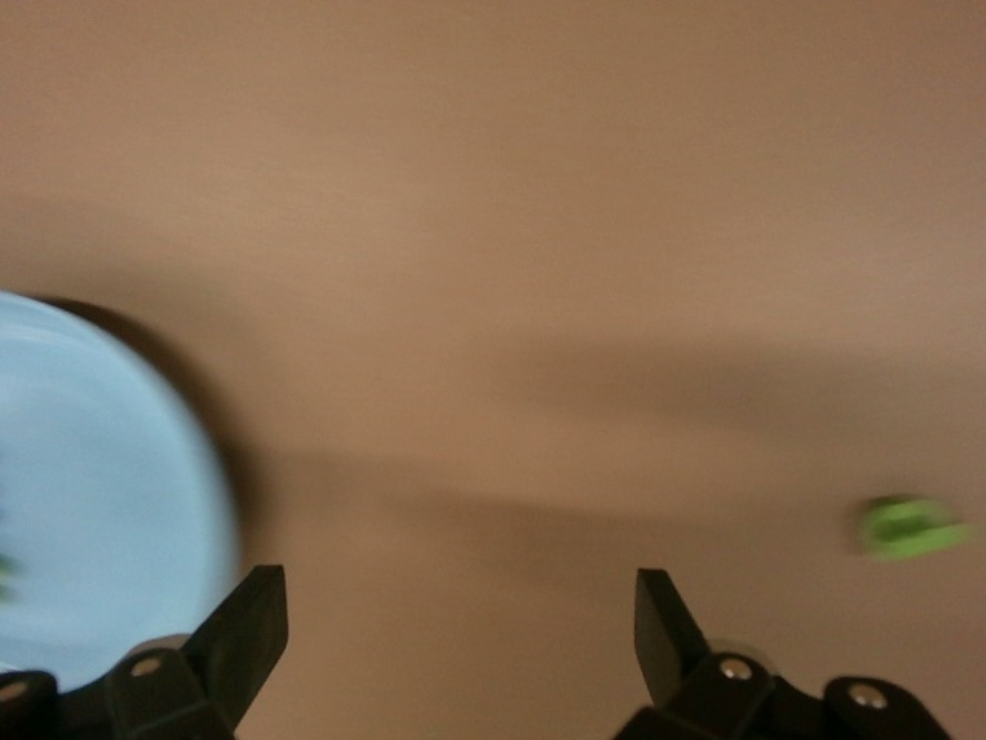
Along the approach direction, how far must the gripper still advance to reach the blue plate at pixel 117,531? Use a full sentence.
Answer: The remaining forward travel before the fingers are even with the blue plate at pixel 117,531 is 0.096 m.
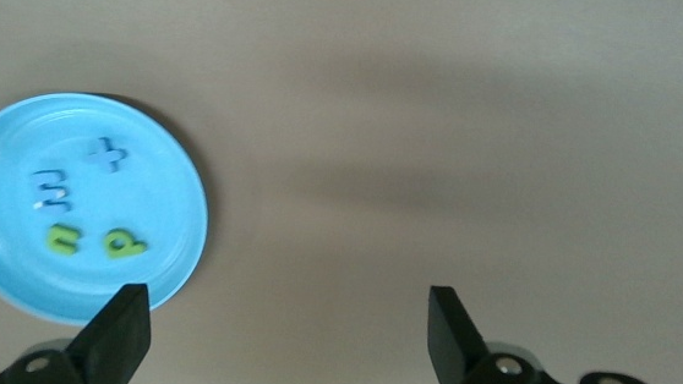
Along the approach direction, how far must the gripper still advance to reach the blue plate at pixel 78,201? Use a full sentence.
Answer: The remaining forward travel before the fingers are even with the blue plate at pixel 78,201 is 0.231 m.
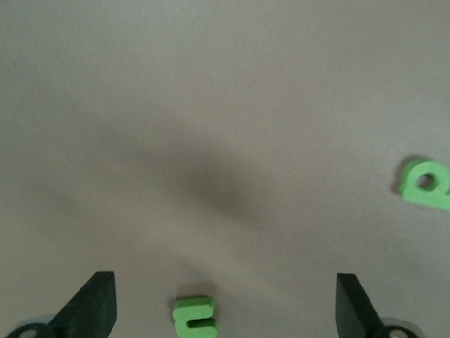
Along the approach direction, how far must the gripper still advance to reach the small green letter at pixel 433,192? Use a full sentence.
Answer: The remaining forward travel before the fingers are even with the small green letter at pixel 433,192 is 0.041 m.
